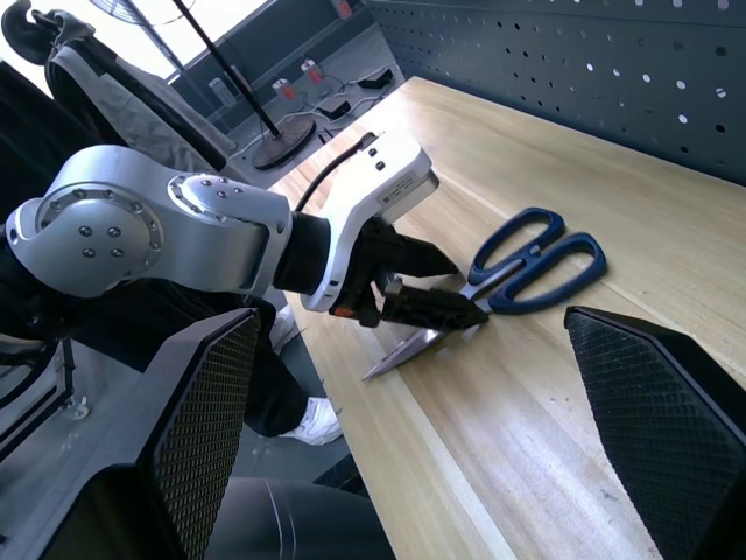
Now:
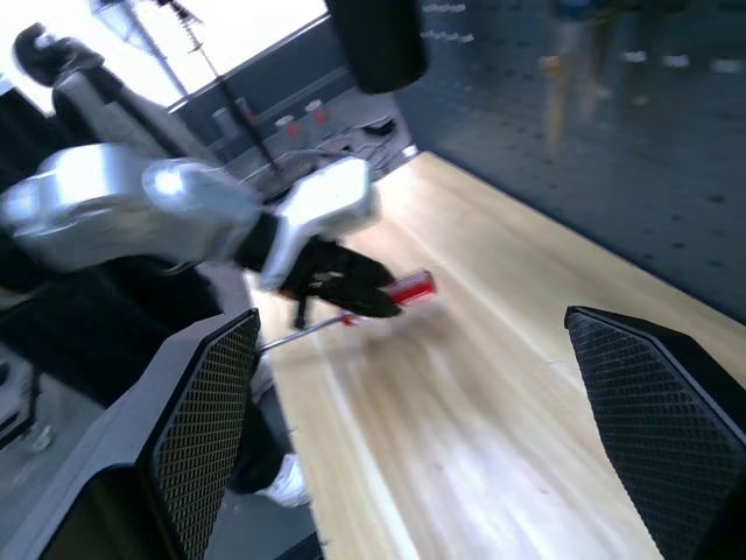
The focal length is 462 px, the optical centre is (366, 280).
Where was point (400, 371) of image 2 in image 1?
hidden
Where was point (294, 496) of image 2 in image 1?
[321, 434]
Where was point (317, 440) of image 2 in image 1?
[325, 334]
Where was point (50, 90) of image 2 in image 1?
[43, 67]
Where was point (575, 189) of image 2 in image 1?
[552, 76]
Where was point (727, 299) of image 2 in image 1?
[697, 152]
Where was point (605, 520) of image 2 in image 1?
hidden
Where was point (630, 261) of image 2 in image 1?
[609, 140]
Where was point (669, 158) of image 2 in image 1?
[630, 13]
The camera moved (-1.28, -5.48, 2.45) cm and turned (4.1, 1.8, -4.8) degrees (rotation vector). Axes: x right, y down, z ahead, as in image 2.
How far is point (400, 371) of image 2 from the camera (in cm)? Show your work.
In image 1: hidden, so can't triangulate
Depth by eye ~ 36.7 cm
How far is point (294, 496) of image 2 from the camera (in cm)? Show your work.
In image 1: (321, 434)
Lens distortion: small
Corrected for the turn = (321, 434) rotated by (-4.1, -1.8, 4.8) degrees = (290, 467)
Disparity in y = 467 - 496 = -29 px
Pixels from centre = 467 - 280 = 187 px
Depth = (focal length * move down - pixels from centre * move ahead) / disparity = (462 * (-5.48) - 187 * 2.45) / (-29) = (-2531.76 - 458.15) / (-29) = -2989.91 / (-29) = 103.1 cm
